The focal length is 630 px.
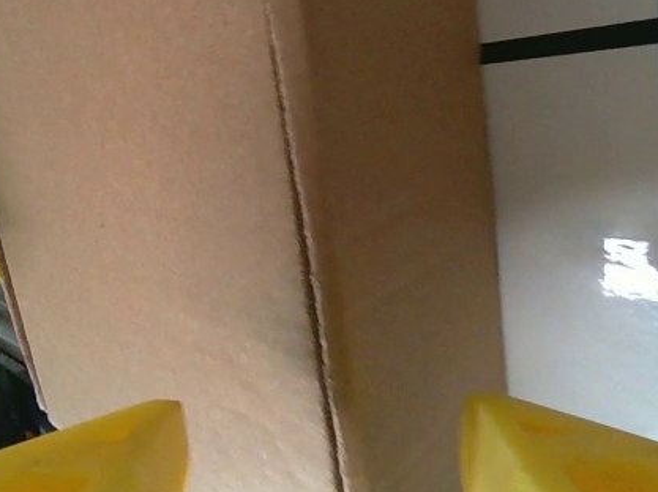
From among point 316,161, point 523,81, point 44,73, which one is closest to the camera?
point 316,161

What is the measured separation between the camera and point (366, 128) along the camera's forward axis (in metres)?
0.097

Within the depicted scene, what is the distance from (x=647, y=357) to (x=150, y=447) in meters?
0.088

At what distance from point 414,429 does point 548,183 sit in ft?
0.169

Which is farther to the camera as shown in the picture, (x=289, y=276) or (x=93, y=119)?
(x=93, y=119)

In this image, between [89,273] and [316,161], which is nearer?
[316,161]

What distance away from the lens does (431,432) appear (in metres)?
0.120

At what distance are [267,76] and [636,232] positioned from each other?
69mm

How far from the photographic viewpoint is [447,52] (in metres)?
0.109

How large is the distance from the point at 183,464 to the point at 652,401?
0.278 ft

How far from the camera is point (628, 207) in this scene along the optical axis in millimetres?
109

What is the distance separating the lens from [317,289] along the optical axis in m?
0.097

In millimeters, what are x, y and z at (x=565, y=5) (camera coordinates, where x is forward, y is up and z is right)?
(104, 41, 40)

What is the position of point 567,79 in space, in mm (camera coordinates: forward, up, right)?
(108, 29, 42)

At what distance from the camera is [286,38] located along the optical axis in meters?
0.085

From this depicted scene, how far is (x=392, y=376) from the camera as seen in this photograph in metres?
0.109

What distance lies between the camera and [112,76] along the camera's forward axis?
11.7 centimetres

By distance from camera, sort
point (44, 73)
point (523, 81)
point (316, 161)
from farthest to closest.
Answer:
point (44, 73) → point (523, 81) → point (316, 161)

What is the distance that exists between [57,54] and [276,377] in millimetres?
83

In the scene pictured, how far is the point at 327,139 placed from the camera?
9.1 centimetres

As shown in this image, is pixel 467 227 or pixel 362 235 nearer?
pixel 362 235

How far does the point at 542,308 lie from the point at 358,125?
5.9 centimetres

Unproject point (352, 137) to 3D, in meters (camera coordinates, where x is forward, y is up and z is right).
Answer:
(0.095, 0.017, 0.004)
